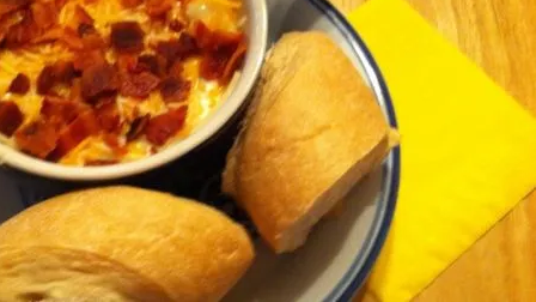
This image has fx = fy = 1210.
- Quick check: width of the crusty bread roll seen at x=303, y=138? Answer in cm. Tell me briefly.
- About 5 cm.
